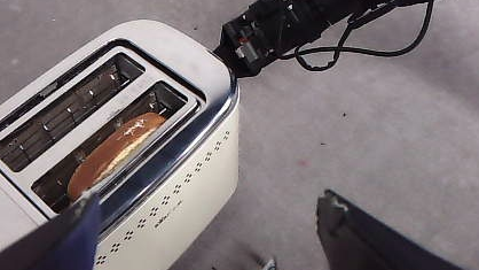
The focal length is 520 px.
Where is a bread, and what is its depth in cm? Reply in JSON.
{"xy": [105, 157], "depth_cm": 40.9}
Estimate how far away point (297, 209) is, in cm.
57.5
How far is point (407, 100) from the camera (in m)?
0.659
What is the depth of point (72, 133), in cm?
43.2
